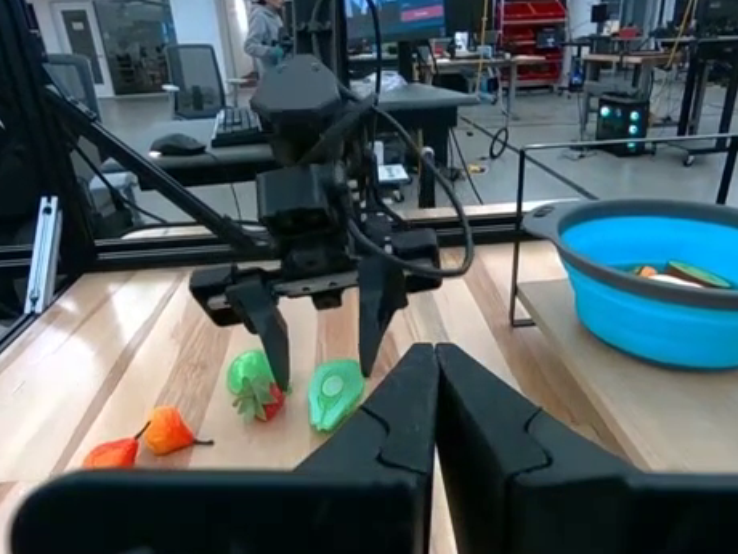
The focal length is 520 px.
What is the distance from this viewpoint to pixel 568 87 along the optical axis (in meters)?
5.24

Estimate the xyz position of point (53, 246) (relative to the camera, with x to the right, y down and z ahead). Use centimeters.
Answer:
(-38.7, -3.8, 65.4)

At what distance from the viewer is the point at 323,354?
50.8cm

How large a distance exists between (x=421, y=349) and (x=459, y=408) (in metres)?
0.02

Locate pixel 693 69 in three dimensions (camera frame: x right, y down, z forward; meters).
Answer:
(2.618, -1.667, 4.083)

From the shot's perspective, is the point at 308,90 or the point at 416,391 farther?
the point at 308,90

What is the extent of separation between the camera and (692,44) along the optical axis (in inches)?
156.13

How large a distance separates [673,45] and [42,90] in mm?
4902

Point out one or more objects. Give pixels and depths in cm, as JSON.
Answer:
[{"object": "green fruit", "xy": [334, 395], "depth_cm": 41.3}]

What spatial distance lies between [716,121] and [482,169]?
95.12 inches

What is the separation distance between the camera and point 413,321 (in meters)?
0.55

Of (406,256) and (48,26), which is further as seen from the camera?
(48,26)

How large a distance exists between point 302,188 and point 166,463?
0.22 m

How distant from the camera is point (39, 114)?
63.1 cm

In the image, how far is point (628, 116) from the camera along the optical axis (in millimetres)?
4214

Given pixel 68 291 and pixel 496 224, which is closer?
pixel 68 291

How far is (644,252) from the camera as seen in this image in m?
0.47

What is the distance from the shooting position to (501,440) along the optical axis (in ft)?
0.21
